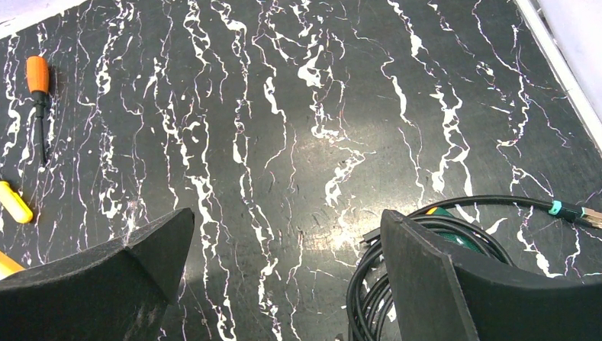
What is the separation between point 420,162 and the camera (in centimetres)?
33.8

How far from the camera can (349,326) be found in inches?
11.85

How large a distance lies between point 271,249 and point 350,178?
4.46 inches

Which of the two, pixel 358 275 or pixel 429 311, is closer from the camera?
pixel 429 311

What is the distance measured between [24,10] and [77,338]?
73.4cm

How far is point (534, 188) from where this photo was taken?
304 millimetres

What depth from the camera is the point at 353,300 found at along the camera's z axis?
0.30m

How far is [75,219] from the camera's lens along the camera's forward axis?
1.418 ft

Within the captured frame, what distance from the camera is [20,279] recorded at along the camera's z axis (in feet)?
0.24

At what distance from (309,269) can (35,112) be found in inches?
19.12

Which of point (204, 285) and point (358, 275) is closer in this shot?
point (358, 275)

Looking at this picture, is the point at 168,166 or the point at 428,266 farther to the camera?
the point at 168,166

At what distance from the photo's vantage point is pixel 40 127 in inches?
19.47

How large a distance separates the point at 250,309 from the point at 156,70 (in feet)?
1.14

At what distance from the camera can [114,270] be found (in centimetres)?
8.6

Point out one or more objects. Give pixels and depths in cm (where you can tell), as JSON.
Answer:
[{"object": "yellow-handled screwdriver", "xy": [12, 201], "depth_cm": 45.0}, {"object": "orange-handled screwdriver", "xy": [37, 75], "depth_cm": 50.4}, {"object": "plug", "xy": [592, 216], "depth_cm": 27.4}, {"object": "coiled black cable", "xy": [367, 296]}]

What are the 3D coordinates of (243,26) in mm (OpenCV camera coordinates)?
(-78, -196, 452)

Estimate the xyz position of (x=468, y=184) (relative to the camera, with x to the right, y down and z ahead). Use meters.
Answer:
(0.163, 0.013, 0.320)
